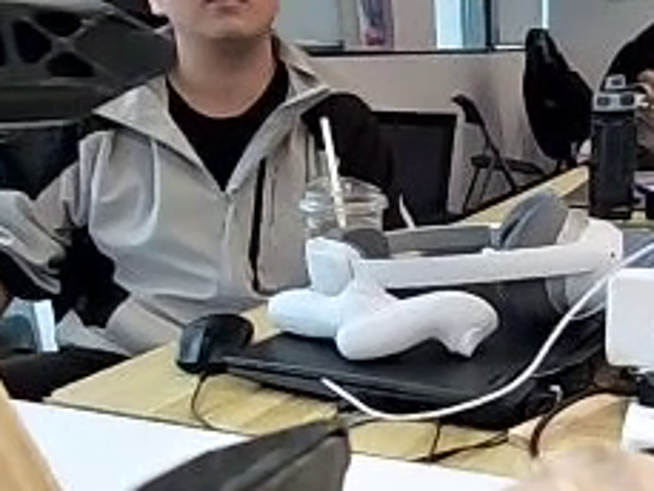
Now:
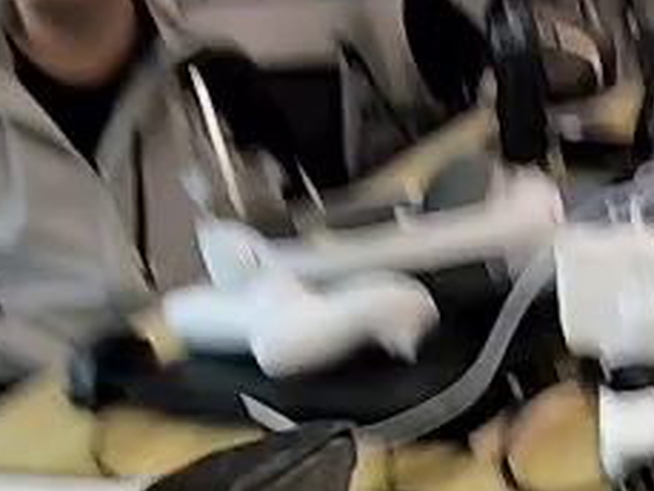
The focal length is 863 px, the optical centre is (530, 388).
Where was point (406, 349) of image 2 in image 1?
[465, 350]
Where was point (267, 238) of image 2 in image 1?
[362, 254]
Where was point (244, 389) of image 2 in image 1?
[324, 371]
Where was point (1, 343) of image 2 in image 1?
[126, 325]
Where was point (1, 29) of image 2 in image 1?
[161, 72]
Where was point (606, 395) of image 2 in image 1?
[635, 403]
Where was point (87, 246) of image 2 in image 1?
[206, 251]
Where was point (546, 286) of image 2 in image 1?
[597, 312]
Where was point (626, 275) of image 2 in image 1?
out of view
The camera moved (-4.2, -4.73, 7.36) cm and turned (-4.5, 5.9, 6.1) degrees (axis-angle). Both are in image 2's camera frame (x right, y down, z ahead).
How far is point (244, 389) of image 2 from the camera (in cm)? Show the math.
Same point in image 1: (324, 371)
Lens distortion: small
Without the rotation = (324, 371) rotated by (4.5, -5.9, -6.1) degrees = (222, 329)
Shift in y = 329 − 389 = -60 px
Pixels from centre = 329 − 388 = -59 px
Depth = (focal length × move down − pixels from centre × move ahead) ÷ shift = (863 × (-4.73) − (-59) × 7.36) ÷ (-60) = (-4081.99 − (-434.24)) ÷ (-60) = -3647.75 ÷ (-60) = 60.8 cm
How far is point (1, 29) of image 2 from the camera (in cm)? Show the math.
Same point in image 1: (161, 72)
Lens distortion: small
Without the rotation = (161, 72) rotated by (4.5, -5.9, -6.1) degrees = (-2, 23)
Shift in y = 23 − 29 = -6 px, too small to triangulate
Estimated depth ≈ 97.9 cm
